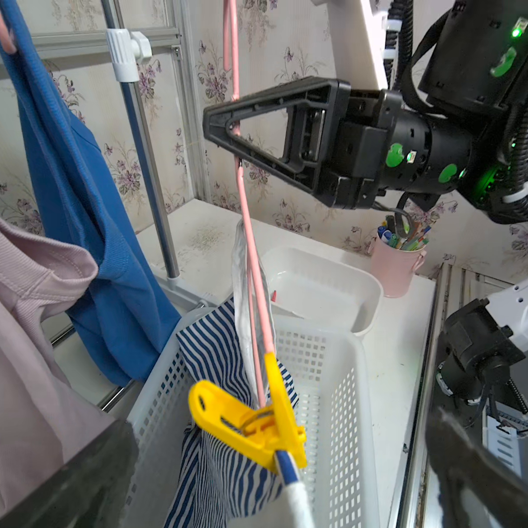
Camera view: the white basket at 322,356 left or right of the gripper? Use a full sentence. The lateral correction needed for the white basket at 322,356 is to the right.
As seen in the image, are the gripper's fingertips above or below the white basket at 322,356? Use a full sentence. The gripper's fingertips appear below the white basket at 322,356 in the image.
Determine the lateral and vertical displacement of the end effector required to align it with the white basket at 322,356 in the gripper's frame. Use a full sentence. To center the white basket at 322,356 on the tool axis, the gripper moves 5.7 cm right and 22.2 cm down.
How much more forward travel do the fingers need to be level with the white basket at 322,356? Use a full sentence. Along where the gripper points, the separation between its tips and the white basket at 322,356 is 26.8 cm.
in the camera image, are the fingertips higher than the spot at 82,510 Yes.
